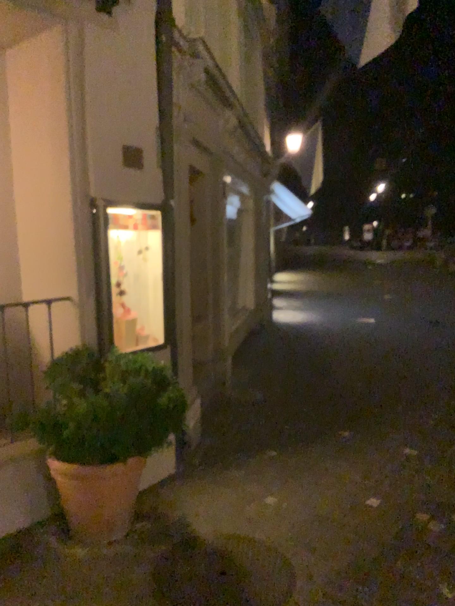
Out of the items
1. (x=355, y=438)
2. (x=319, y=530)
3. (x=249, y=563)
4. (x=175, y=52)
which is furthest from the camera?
(x=355, y=438)

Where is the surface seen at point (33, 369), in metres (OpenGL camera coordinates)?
(-1.32, -0.50, -3.47)

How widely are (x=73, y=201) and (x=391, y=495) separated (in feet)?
9.26

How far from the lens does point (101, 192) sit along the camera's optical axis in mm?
3143

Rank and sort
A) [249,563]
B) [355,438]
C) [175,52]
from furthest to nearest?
1. [355,438]
2. [175,52]
3. [249,563]

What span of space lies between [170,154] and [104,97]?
1.94 ft

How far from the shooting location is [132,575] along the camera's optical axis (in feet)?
8.32

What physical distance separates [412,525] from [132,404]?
6.11 ft

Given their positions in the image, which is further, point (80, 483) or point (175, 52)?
point (175, 52)

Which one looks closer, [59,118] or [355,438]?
[59,118]

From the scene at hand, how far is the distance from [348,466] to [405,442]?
0.76 metres

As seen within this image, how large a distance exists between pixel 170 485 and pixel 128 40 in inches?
117

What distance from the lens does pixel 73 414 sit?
2.44 meters

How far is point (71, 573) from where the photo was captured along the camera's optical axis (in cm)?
256

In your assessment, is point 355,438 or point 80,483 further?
point 355,438

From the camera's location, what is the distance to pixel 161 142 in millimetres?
3453

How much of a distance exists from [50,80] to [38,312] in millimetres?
1461

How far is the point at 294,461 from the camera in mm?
3994

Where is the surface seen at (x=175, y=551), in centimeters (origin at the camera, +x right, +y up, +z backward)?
(-28, -137, -274)

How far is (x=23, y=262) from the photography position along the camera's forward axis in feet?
11.3

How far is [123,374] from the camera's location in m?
2.73

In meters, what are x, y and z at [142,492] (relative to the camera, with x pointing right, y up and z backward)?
(-0.56, -1.31, -3.39)

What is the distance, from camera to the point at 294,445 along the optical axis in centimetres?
435
